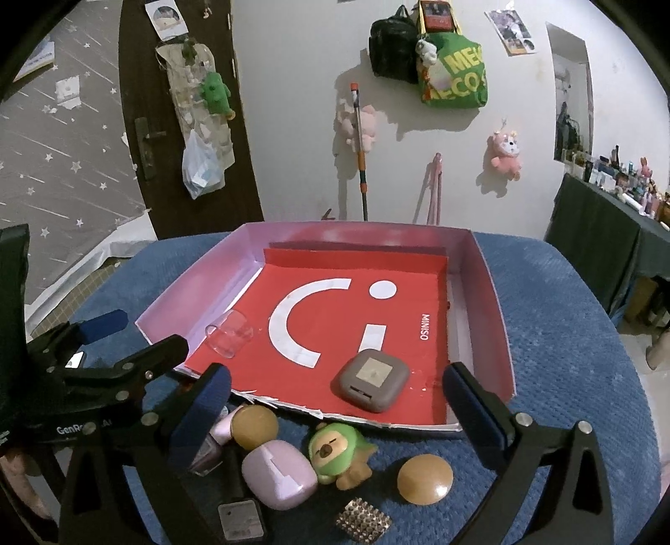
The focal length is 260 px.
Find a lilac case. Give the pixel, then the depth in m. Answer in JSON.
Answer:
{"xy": [279, 474], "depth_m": 0.133}

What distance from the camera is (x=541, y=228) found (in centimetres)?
112.4

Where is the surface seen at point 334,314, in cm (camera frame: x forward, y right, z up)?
(28.6, -0.2, -2.5)

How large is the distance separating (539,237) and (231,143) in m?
1.83

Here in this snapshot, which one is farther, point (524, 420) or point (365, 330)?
point (365, 330)

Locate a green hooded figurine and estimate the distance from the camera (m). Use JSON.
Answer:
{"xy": [335, 453], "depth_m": 0.136}

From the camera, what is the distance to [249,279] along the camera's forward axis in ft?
1.17

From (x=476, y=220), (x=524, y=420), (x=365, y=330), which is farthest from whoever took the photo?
(x=476, y=220)

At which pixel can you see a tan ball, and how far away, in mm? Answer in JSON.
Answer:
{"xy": [253, 426], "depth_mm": 165}

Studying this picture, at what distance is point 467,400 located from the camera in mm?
81

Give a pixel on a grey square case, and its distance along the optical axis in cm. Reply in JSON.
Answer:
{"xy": [371, 380], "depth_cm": 19.1}

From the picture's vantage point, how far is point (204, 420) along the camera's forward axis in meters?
0.08

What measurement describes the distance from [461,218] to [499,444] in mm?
1447

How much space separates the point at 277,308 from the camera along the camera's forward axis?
302 millimetres

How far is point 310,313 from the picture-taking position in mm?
289

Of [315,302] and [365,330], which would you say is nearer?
[365,330]

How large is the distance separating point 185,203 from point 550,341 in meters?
1.23

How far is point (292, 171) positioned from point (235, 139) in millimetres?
393

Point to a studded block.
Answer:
(363, 522)

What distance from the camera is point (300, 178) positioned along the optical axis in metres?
1.38

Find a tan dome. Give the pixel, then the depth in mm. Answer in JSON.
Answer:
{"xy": [425, 478], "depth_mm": 127}

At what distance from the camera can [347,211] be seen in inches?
56.91

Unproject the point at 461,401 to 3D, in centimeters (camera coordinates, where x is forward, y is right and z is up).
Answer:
(8.5, 4.9, -4.3)
